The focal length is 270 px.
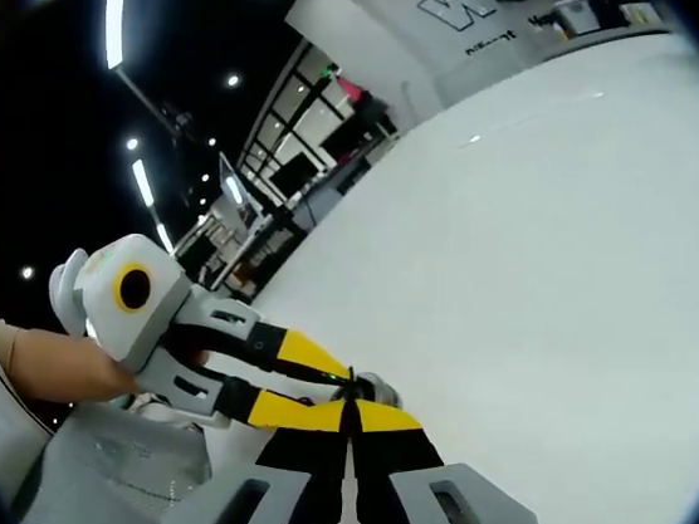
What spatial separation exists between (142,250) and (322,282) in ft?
0.915

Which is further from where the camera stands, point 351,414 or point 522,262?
point 522,262

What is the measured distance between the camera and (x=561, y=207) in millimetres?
148

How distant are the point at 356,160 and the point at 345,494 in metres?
2.091

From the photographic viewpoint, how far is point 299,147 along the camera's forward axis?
3.481 meters

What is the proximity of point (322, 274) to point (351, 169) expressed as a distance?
68.96 inches

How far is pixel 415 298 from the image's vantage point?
0.204 metres

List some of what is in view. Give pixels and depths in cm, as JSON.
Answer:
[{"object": "held wheel", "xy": [379, 387], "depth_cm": 13.0}]

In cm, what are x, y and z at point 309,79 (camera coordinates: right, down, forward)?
(-47.9, -221.4, 264.3)

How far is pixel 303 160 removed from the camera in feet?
8.065

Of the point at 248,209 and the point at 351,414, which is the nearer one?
the point at 351,414

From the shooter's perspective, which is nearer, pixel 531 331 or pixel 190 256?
pixel 531 331

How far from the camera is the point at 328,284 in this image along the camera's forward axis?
356 millimetres

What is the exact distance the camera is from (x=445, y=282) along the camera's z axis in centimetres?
19.2

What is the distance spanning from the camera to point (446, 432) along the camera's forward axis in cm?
10.3

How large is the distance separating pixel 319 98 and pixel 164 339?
335.7 cm

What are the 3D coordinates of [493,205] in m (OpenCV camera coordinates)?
(0.134, -0.054, 0.218)

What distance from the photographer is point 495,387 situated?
0.339 feet
